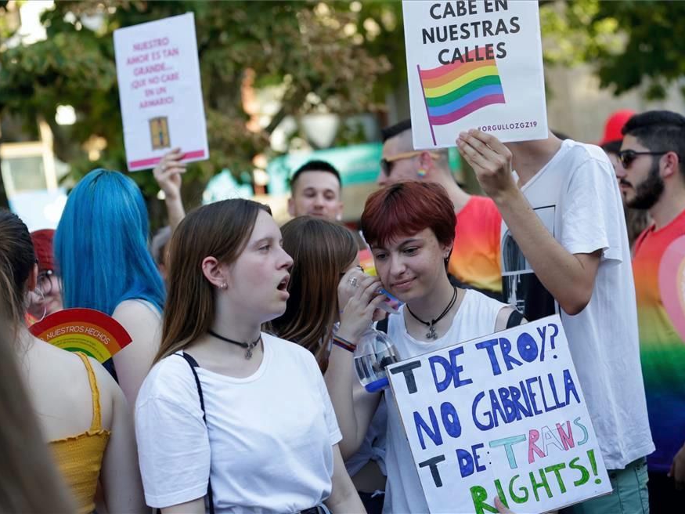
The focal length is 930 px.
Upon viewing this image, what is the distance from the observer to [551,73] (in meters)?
18.3

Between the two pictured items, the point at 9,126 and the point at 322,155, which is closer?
the point at 9,126

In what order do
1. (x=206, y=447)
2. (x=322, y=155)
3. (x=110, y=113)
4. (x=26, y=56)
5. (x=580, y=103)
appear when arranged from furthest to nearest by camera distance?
(x=580, y=103) > (x=322, y=155) > (x=110, y=113) > (x=26, y=56) > (x=206, y=447)

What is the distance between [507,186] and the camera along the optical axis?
2930mm

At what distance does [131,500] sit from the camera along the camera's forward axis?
2.67m

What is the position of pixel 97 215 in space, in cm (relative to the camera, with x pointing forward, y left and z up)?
(337, 89, 15)

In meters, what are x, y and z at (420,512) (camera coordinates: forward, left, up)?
(2.95, -0.24, -0.80)

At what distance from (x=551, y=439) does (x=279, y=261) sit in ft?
3.30

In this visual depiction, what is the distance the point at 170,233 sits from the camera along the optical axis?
5165 millimetres

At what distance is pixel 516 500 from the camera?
9.25 ft

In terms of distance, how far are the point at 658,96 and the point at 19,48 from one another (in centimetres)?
882

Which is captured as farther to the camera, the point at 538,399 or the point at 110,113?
the point at 110,113

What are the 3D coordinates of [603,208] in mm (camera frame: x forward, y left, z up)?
(3045, -849, 156)

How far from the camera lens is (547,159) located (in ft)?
10.5

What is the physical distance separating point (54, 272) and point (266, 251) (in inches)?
69.4

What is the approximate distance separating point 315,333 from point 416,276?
1.53 ft

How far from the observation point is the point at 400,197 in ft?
10.4

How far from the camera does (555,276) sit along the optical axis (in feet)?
9.63

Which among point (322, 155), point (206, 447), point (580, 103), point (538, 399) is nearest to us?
point (206, 447)

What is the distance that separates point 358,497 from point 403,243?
838 millimetres

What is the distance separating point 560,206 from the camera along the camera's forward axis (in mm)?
3145

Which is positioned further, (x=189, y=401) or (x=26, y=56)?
(x=26, y=56)

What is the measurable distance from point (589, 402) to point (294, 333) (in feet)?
3.40
